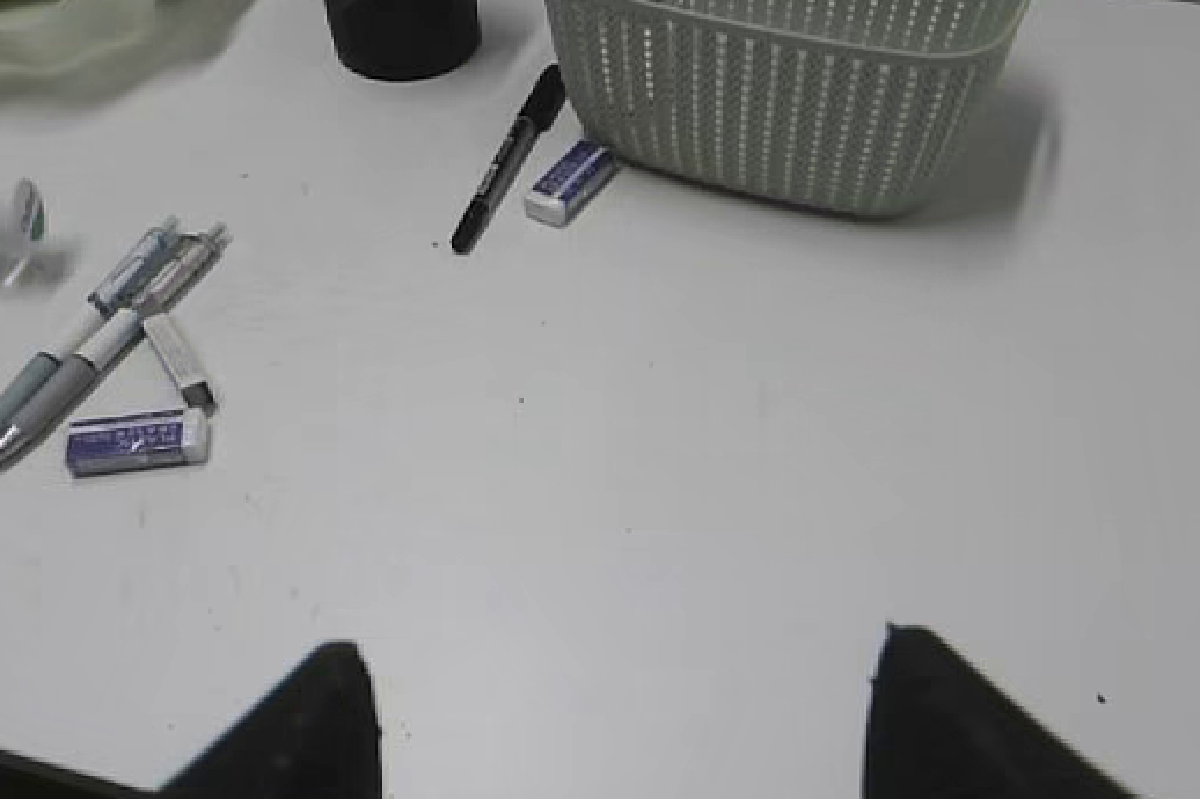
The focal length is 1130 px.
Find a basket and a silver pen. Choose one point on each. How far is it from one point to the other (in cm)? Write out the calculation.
Basket: pixel (811, 89), depth ≈ 46.0 cm
Silver pen: pixel (200, 251), depth ≈ 49.8 cm
Gap across the image ≈ 26.7 cm
Depth gap = 49.8 − 46.0 = 3.8 cm
Distance = √(gap across the image² + depth gap²) = √(26.7² + 3.8²) = 27.0 cm
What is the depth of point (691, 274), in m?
0.49
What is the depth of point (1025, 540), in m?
0.41
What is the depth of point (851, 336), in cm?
47.0
